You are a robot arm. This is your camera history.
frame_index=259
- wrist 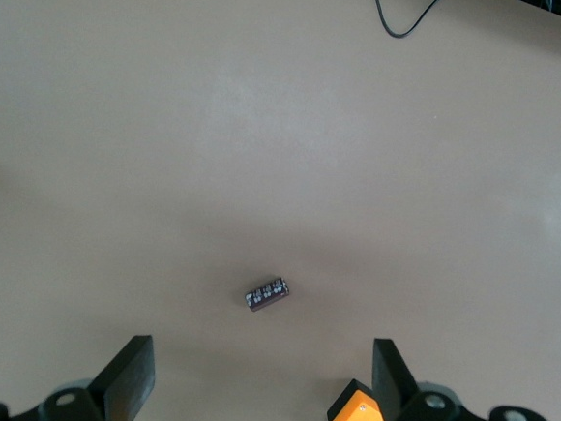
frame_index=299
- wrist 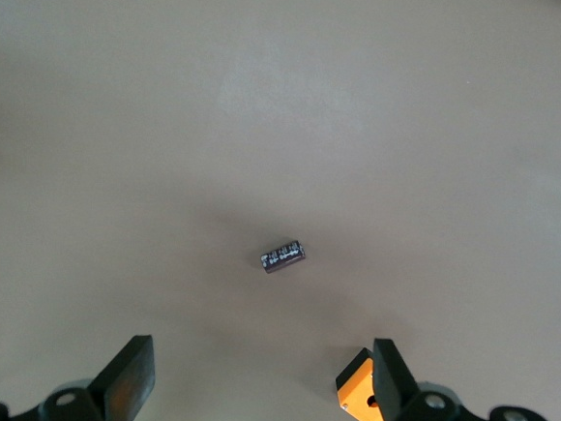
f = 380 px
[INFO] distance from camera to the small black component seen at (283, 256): 55.1 cm
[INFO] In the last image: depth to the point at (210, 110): 54.1 cm
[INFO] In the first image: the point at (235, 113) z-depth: 55.1 cm
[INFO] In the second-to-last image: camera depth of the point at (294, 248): 57.6 cm
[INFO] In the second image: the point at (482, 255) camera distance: 56.8 cm
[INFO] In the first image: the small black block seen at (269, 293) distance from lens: 55.9 cm
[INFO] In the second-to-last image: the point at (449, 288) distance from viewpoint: 58.6 cm
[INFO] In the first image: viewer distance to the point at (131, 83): 54.4 cm
